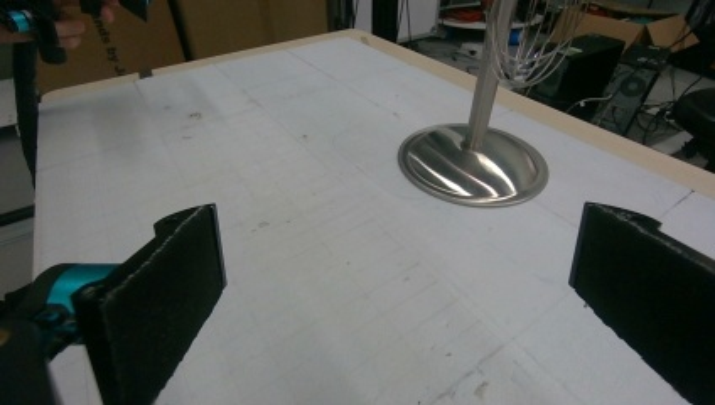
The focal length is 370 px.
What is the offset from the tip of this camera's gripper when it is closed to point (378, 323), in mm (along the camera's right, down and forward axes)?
(5, 71, 122)

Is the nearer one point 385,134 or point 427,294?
point 427,294

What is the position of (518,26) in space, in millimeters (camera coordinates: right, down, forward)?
(1164, -1267, 2627)

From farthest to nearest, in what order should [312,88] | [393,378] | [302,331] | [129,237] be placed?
[312,88]
[129,237]
[302,331]
[393,378]

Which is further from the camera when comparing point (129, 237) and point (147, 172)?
point (147, 172)

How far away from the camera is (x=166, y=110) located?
47.6 cm

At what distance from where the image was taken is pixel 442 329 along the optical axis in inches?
9.08

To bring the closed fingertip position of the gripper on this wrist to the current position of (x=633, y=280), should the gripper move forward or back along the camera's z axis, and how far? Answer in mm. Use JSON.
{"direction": "back", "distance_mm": 36}

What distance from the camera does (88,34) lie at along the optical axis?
1.572 metres

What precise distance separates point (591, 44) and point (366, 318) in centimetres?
181.7

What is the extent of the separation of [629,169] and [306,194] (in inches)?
12.50

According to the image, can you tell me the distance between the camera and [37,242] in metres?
0.295

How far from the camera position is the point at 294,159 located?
381 mm

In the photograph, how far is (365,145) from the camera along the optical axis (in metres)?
0.400

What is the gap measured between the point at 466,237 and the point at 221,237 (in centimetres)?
19.6

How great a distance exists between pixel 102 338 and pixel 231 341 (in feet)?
0.624

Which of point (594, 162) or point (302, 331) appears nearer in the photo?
point (302, 331)

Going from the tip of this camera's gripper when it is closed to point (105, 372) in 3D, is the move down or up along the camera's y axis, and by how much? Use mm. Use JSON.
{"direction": "down", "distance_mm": 19}

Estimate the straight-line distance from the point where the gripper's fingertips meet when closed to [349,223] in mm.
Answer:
195

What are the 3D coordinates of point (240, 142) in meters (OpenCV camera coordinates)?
(-0.131, -0.066, 0.410)

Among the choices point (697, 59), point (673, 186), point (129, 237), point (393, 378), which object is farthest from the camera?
point (697, 59)

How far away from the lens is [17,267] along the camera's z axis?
1099 mm

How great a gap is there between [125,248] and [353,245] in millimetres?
180

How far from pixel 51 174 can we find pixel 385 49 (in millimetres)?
546

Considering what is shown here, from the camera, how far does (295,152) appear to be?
39.2cm

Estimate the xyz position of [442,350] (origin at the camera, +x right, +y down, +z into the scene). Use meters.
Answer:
(0.052, 0.089, 0.220)

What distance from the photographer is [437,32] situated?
2.721m
